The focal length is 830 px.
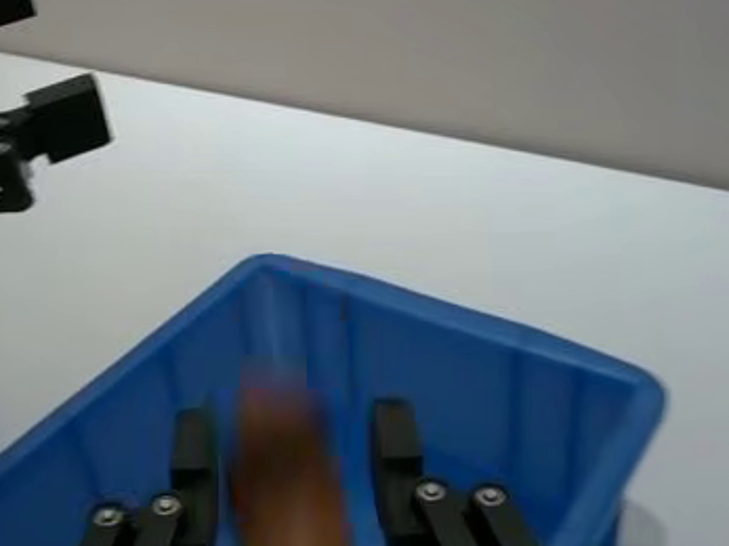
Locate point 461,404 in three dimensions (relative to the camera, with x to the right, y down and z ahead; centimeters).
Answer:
(3.7, 5.2, 33.9)

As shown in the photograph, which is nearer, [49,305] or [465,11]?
[49,305]

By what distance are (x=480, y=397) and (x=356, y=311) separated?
60mm

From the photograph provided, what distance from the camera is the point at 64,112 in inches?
7.98

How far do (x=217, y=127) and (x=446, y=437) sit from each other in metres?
0.384

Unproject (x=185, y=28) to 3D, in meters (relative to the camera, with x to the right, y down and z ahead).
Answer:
(-0.156, -0.214, 0.701)

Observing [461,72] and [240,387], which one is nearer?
[240,387]

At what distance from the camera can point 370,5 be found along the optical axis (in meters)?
0.596

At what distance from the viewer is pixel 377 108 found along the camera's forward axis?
2.110 ft

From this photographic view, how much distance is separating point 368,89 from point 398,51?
0.143 ft

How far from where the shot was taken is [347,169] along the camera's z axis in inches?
22.95

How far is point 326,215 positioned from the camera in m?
0.534

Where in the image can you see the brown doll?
(284, 505)

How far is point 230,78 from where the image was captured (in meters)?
0.706

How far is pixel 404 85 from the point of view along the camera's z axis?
0.619m

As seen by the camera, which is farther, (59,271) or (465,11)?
(465,11)

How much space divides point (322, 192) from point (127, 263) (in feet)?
0.460

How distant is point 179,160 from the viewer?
609 mm
